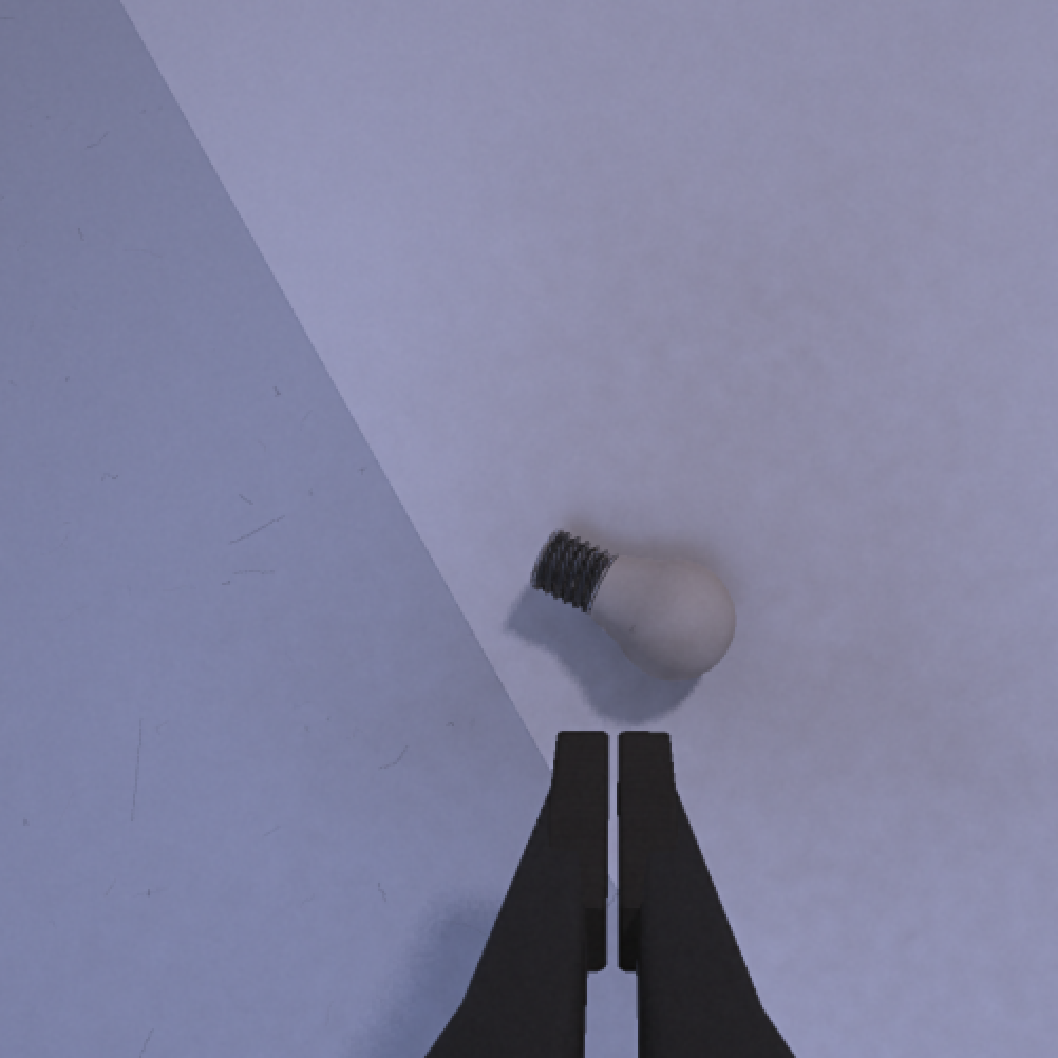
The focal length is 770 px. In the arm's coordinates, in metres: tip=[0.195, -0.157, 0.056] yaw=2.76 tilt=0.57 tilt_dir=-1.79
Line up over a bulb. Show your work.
Bulb: pixel (643, 605)
Spot straight below the gripper: (643, 727)
Offset right in the image ≈ 0.002 m
Offset up in the image ≈ 0.024 m
Image right, in the arm's axes = (cos(yaw), sin(yaw)) = (cos(2.76), sin(2.76)) = (-0.928, 0.372)
Image up, in the arm's axes = (-sin(yaw), cos(yaw)) = (-0.372, -0.928)
Move = offset right × image right + offset up × image up = 0.002 × (-0.928, 0.372) + 0.024 × (-0.372, -0.928) = (-0.011, -0.022) m
New position = tip + move = (0.195, -0.157) + (-0.011, -0.022) = (0.184, -0.179) m
Length of the move = √((-0.011)² + (-0.022)²) = 0.025 m
Lined up to begin with (within 0.02 m)? 0.025 ≥ 0.02, so no
